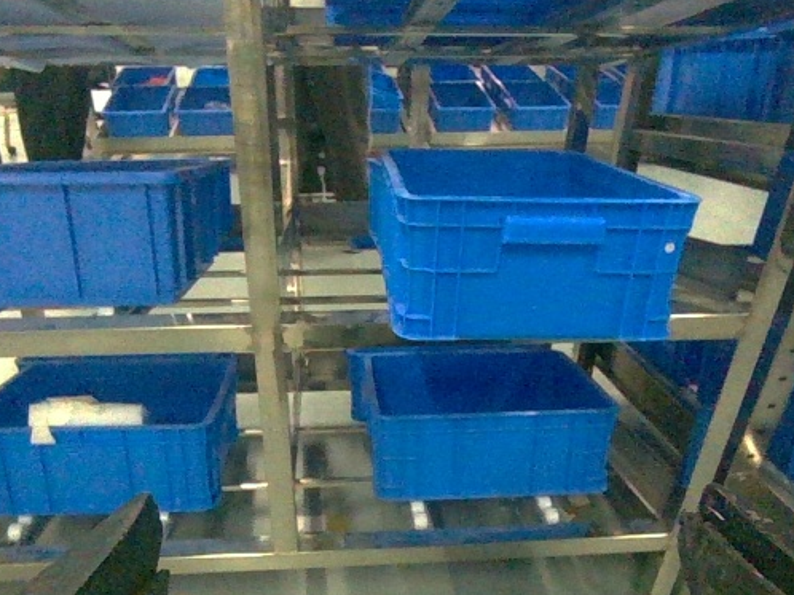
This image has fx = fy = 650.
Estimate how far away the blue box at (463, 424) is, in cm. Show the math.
Physical size ≈ 41.8 cm
Endpoints: (369, 424), (614, 424)
Size in pixels = 614 - 369 = 245 px
Depth = focal length × physical size / size in pixels = 650 × 41.8 / 245 = 110.9 cm
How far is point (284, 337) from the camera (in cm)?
82.3
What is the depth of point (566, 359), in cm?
131.7
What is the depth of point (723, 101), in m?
1.21
